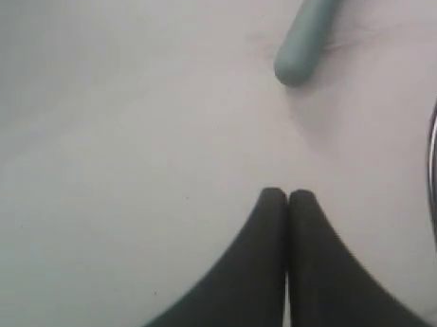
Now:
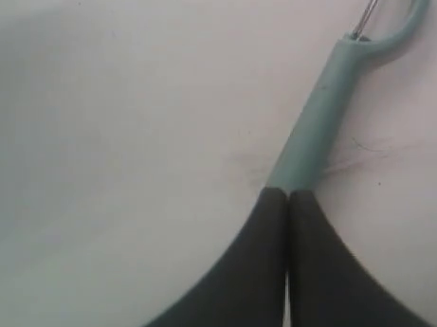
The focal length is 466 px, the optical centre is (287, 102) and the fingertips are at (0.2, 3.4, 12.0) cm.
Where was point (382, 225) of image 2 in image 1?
[376, 93]
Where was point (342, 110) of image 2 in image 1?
out of view
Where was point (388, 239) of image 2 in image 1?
[381, 105]
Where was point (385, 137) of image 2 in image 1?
[379, 19]
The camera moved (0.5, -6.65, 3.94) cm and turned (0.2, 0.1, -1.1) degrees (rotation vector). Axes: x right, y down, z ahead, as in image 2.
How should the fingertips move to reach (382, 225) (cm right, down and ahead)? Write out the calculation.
In image 1: (376, 93)
Lens distortion: small
Corrected for the turn = (376, 93) rotated by (-0.2, -0.1, 1.1) degrees = (375, 96)
Shift in y = 96 - 225 = -129 px
Pixels from centre = 96 - 102 = -6 px
Depth = (focal length * move down - pixels from centre * move ahead) / shift = (466 * (-6.65) - (-6) * 3.94) / (-129) = (-3098.9 - (-23.64)) / (-129) = -3075.26 / (-129) = 23.8 cm
Right of the camera = (x - centre x) * depth / focal length = (382 - 287) * 23.8 / 466 = 4.9 cm
Down from the camera = (y - centre y) * depth / focal length = (225 - 102) * 23.8 / 466 = 6.3 cm
Offset = (right, down, depth) - fingertips = (4.9, 6.3, 23.8) - (0.2, 3.4, 12.0) = (4.7, 2.9, 11.8) cm
If I closed now, would that point be between the fingertips? no
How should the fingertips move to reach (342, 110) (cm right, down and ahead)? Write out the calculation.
In image 1: out of view, so can't triangulate
Depth ≈ 23.4 cm
Right of the camera = (x - centre x) * depth / focal length = (342 - 287) * 23.4 / 466 = 2.8 cm
Down from the camera = (y - centre y) * depth / focal length = (110 - 102) * 23.4 / 466 = 0.4 cm
Offset = (right, down, depth) - fingertips = (2.8, 0.4, 23.4) - (0.2, 3.4, 12.0) = (2.6, -3.0, 11.4) cm
If I closed now, would that point be between the fingertips? no
